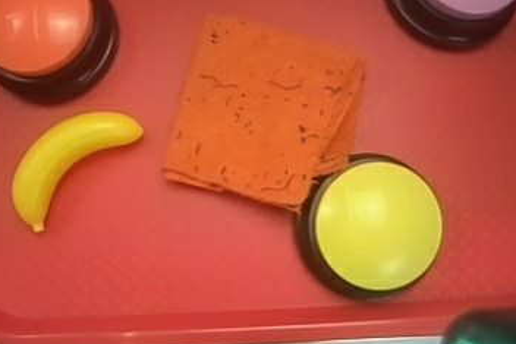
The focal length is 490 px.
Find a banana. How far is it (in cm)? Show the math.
Pixel: (68, 158)
Opposite edges: (15, 208), (115, 113)
Size in the image = sqrt((115 - 15)^2 + (208 - 113)^2) = 138 px
True size ≈ 8.1 cm
Depth = focal length * true size / size in the image = 490 * 8.1 / 138 = 28.8 cm
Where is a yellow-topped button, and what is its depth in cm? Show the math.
Pixel: (373, 226)
Opposite edges: (376, 160), (376, 290)
Size in the image = 290 - 160 = 130 px
True size ≈ 7.4 cm
Depth = focal length * true size / size in the image = 490 * 7.4 / 130 = 27.9 cm
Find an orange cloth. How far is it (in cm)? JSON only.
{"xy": [263, 111], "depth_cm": 28.9}
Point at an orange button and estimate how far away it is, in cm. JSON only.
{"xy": [40, 22], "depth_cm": 27.5}
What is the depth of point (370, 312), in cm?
28.9
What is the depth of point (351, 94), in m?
0.29
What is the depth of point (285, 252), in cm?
29.6
